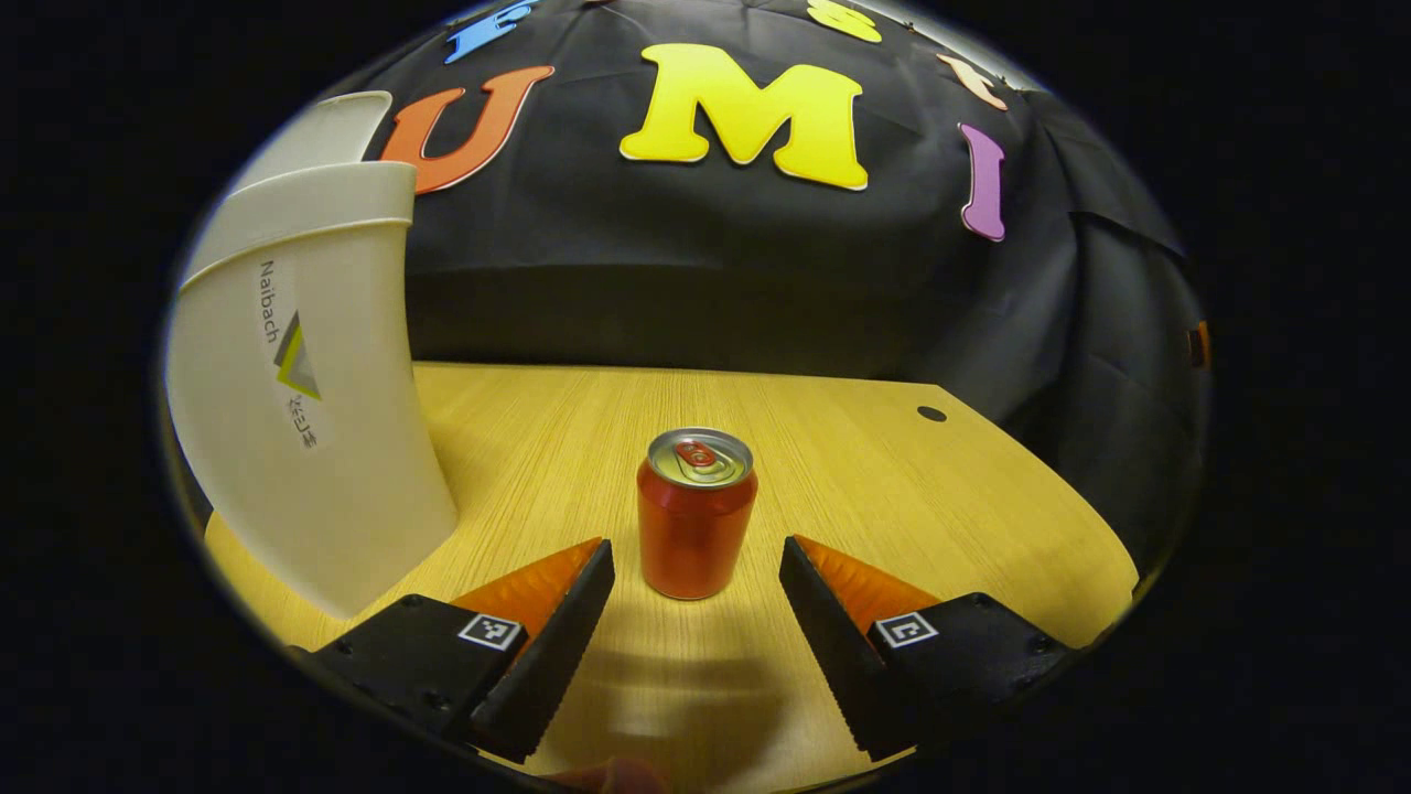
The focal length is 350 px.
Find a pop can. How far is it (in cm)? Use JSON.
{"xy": [698, 483], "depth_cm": 15.4}
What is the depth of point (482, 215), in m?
0.355
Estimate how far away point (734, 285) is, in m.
0.469
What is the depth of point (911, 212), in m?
0.403
